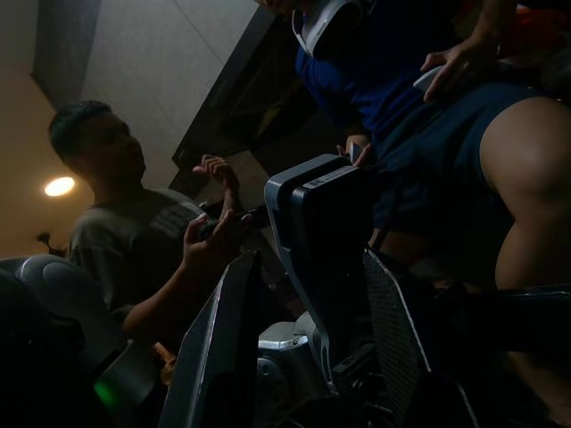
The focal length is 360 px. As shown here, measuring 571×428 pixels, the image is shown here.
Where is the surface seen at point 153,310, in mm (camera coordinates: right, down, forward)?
(-264, 208, 734)

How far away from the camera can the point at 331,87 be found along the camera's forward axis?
0.99m

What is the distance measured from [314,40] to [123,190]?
642mm

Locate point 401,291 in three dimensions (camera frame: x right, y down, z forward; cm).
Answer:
(2.7, 1.9, 8.2)

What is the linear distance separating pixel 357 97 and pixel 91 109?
68.9 cm

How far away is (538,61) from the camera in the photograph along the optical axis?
0.89 m

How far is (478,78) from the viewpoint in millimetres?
697

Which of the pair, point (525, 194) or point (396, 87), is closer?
point (525, 194)

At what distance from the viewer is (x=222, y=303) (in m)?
0.08

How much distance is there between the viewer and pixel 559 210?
0.43 meters

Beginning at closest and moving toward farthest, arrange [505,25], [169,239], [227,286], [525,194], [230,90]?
[227,286] → [525,194] → [505,25] → [169,239] → [230,90]

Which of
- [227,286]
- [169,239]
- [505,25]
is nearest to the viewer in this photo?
[227,286]

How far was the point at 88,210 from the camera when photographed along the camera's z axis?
0.91 metres

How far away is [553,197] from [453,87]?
0.36 metres

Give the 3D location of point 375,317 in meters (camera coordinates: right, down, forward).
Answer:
(0.025, 0.030, 0.097)

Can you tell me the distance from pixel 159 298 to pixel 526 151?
682mm

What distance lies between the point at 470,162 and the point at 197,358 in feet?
2.20

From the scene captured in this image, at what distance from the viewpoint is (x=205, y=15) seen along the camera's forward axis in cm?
126.4

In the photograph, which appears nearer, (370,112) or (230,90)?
(370,112)

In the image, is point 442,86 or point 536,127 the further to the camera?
point 442,86

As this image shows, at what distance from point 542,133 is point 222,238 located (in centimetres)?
53.0

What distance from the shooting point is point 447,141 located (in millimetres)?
677

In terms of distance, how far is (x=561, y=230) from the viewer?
0.44 meters
